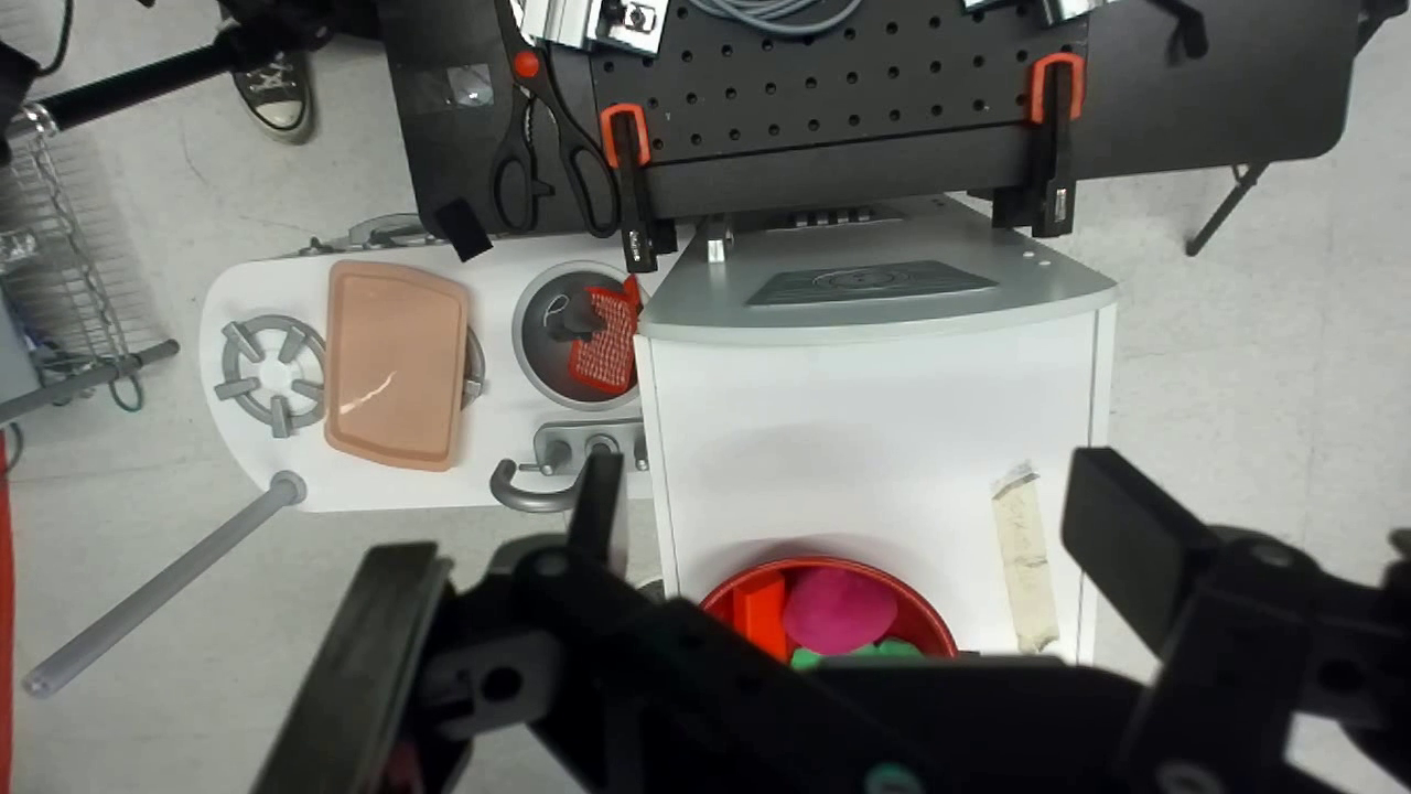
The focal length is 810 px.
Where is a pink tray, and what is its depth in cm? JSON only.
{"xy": [397, 364], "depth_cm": 86.3}
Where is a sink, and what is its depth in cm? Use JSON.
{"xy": [540, 358], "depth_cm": 88.3}
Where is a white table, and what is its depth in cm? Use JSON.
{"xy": [495, 289], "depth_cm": 85.1}
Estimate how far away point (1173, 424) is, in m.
1.272
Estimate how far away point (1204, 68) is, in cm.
49.7
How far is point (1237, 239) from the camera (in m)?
1.177
